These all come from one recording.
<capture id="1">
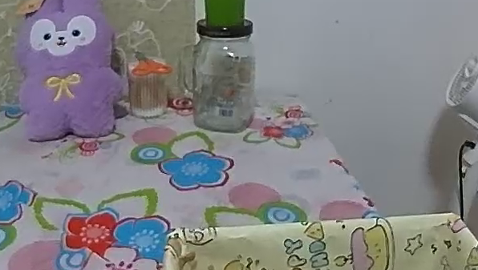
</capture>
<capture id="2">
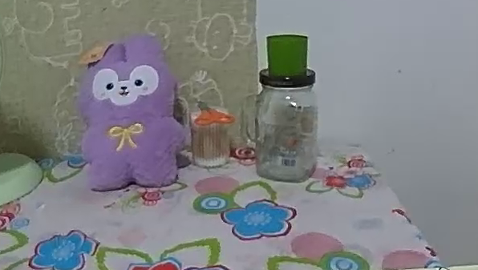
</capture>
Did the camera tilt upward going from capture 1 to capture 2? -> yes
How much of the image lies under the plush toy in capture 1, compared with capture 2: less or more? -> more
